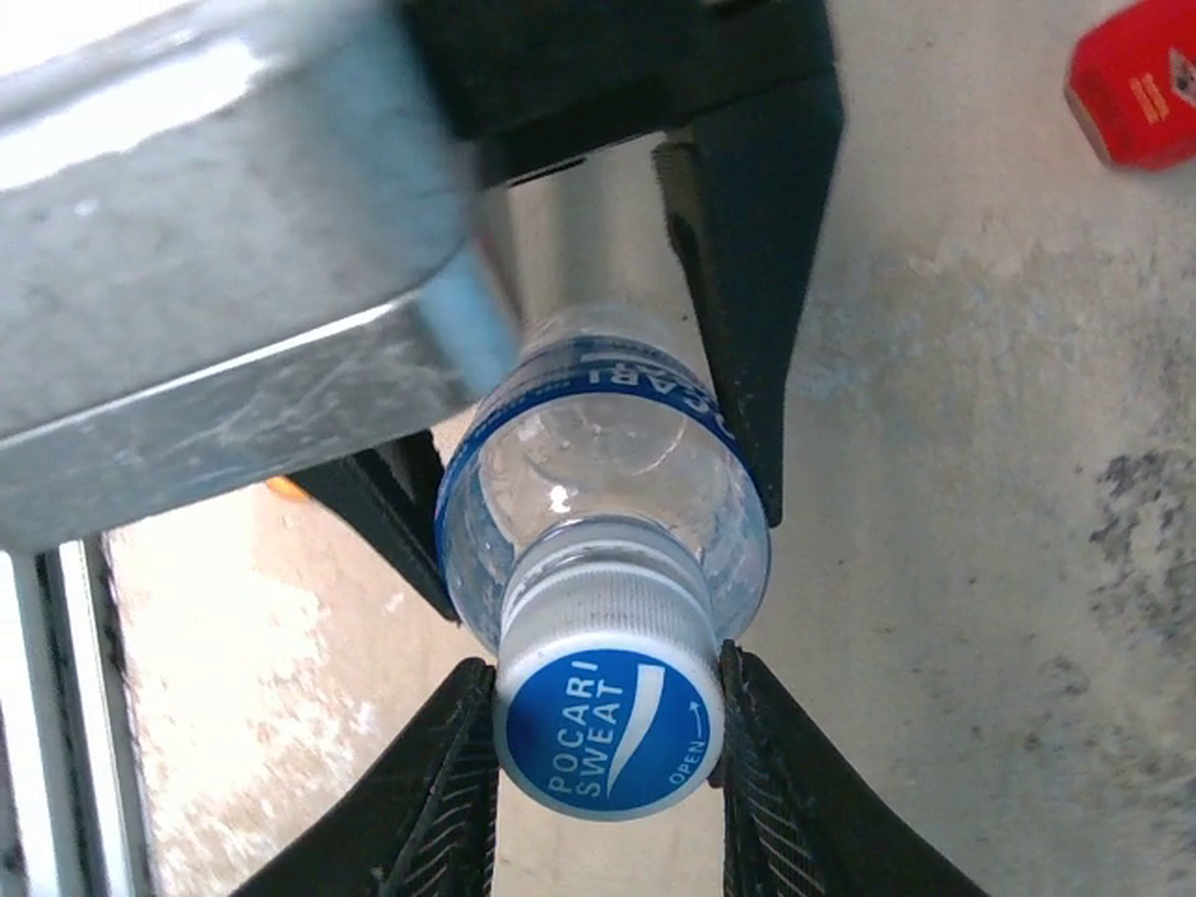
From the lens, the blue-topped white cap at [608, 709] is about 86 mm away.
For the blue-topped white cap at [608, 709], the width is 25 mm.
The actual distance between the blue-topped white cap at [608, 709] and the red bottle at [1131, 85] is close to 308 mm.
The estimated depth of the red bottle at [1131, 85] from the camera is 264 mm.
